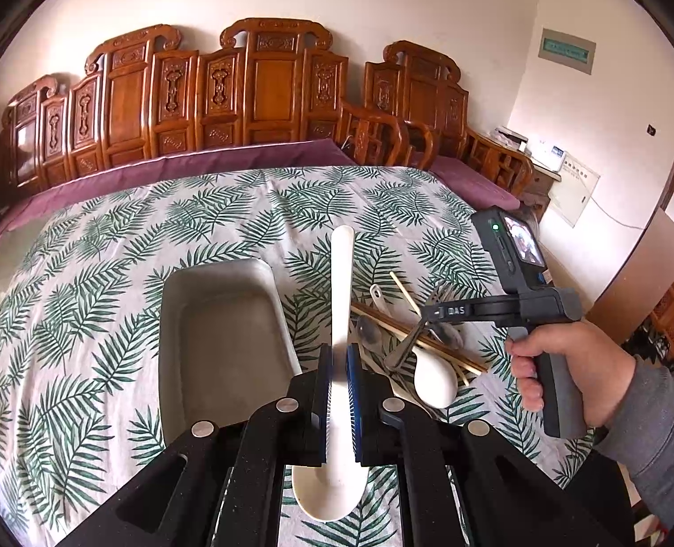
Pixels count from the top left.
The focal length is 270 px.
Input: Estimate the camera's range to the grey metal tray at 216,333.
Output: Around 27.7 centimeters.
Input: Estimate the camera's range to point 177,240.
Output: Around 39.0 centimeters.
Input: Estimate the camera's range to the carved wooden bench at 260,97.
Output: Around 102.8 centimeters.
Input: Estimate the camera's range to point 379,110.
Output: Around 122.5 centimeters.
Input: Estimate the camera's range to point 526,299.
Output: Around 17.9 centimeters.
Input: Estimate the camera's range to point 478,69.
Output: Around 124.2 centimeters.
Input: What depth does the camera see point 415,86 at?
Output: I'd estimate 121.0 centimeters.
